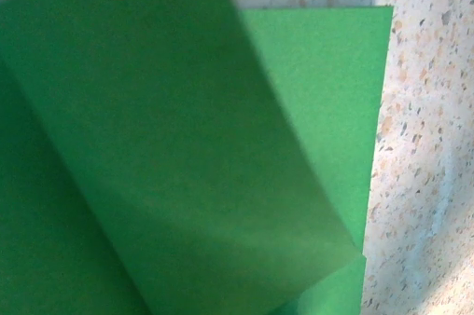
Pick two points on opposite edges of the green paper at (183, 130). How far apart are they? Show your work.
True size ≈ 3.2 cm
Opposite edges: (81, 190), (266, 83)
Size in pixels = √((266 - 81)² + (190 - 83)²) = 214 px
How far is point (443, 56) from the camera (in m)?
0.100
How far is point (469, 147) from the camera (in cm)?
13.7
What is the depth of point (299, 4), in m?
0.061
